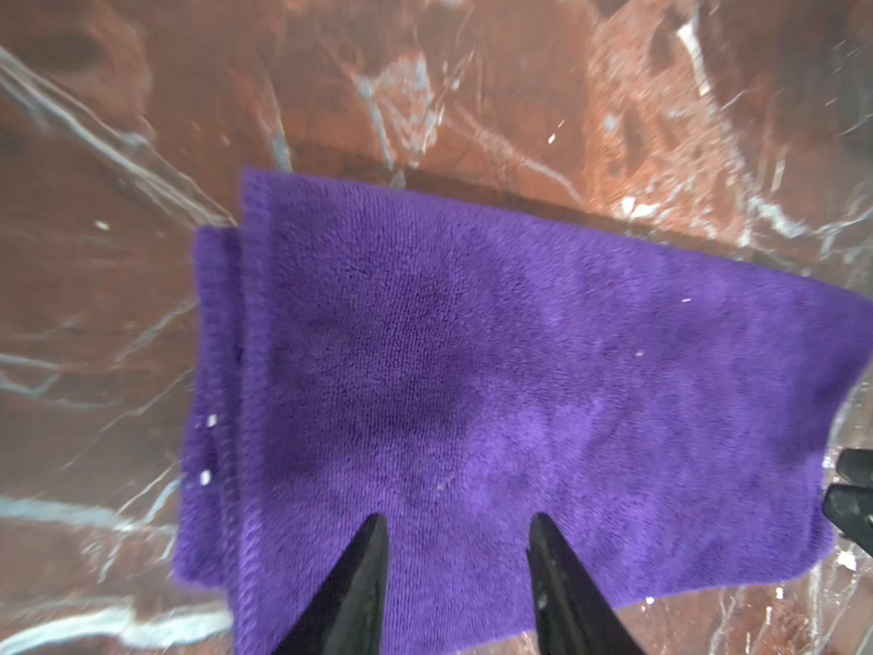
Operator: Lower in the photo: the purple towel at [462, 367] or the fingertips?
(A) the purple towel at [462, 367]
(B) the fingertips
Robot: (B) the fingertips
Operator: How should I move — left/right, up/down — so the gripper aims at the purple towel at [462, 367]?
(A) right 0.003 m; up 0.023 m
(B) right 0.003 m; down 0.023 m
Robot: (A) right 0.003 m; up 0.023 m
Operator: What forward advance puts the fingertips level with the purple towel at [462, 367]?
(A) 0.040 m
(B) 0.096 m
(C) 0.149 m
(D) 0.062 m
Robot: (A) 0.040 m
